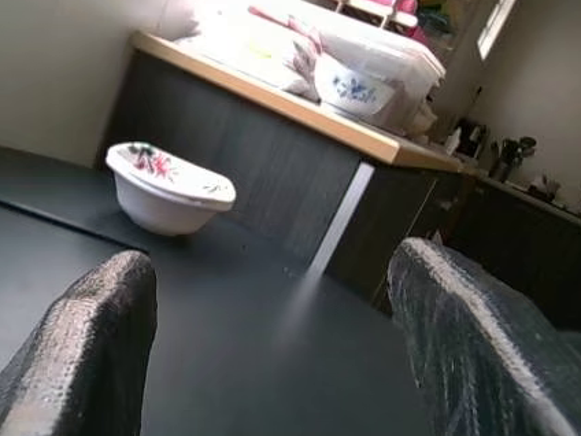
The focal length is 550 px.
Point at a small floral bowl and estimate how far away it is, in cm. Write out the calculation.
Position in the image: (351, 91)
Edge pixels: (313, 74), (384, 107)
Size in pixels = √((384 - 313)² + (107 - 74)²) = 78 px
Physical size ≈ 10.8 cm
Distance = focal length × physical size / size in pixels = 550 × 10.8 / 78 = 76.2 cm
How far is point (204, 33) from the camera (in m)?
0.868
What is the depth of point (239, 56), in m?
0.823
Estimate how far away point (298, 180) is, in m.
0.721
